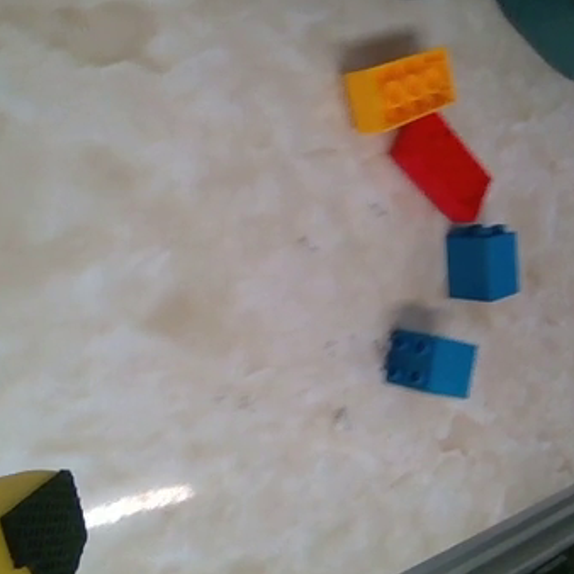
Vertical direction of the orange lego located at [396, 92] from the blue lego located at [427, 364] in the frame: up
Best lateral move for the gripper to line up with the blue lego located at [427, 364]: right.
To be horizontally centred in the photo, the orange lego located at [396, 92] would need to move left.
